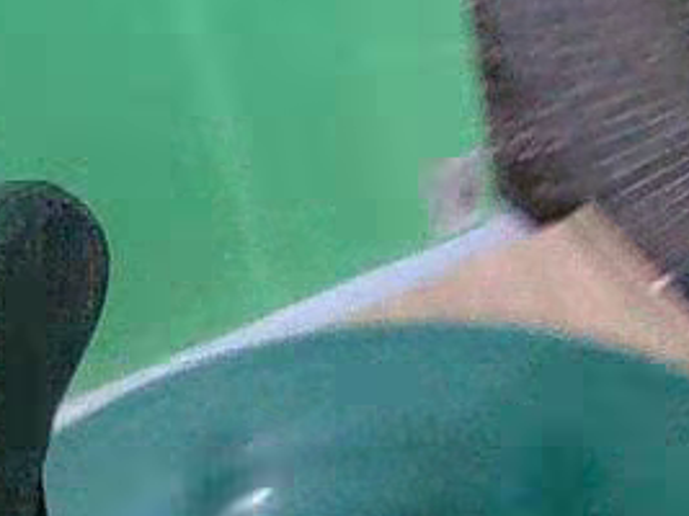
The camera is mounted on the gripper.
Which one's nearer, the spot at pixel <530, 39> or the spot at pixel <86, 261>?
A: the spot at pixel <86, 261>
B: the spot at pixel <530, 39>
A
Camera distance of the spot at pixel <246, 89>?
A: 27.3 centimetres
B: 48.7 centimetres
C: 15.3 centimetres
A
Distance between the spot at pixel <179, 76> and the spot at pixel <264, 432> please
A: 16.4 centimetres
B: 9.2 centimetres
B
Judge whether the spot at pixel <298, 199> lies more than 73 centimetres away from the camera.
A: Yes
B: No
B
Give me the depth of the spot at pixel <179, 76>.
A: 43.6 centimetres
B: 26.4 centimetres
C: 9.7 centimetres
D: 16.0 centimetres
B
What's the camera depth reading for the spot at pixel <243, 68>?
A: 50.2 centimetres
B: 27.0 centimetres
B
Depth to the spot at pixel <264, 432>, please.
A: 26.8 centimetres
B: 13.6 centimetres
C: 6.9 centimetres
A
